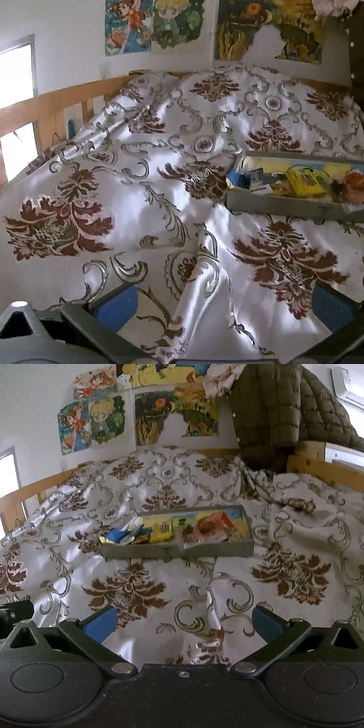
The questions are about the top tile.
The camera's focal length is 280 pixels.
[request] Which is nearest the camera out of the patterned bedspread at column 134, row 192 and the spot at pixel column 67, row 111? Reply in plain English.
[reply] Comparing the patterned bedspread at column 134, row 192 and the spot at pixel column 67, row 111, the smaller distance from the camera belongs to the patterned bedspread at column 134, row 192.
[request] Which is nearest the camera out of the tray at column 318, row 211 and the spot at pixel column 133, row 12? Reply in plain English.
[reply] Comparing the tray at column 318, row 211 and the spot at pixel column 133, row 12, the smaller distance from the camera belongs to the tray at column 318, row 211.
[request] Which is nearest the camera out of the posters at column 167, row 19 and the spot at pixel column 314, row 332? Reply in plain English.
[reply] Comparing the posters at column 167, row 19 and the spot at pixel column 314, row 332, the smaller distance from the camera belongs to the spot at pixel column 314, row 332.
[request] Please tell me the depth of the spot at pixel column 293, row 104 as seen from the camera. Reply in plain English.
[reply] The camera is separated from the spot at pixel column 293, row 104 by 81.8 cm.
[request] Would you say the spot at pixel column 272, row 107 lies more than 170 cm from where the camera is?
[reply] Nope.
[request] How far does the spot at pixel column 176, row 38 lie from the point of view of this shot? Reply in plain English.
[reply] The spot at pixel column 176, row 38 is at a depth of 121.1 cm.
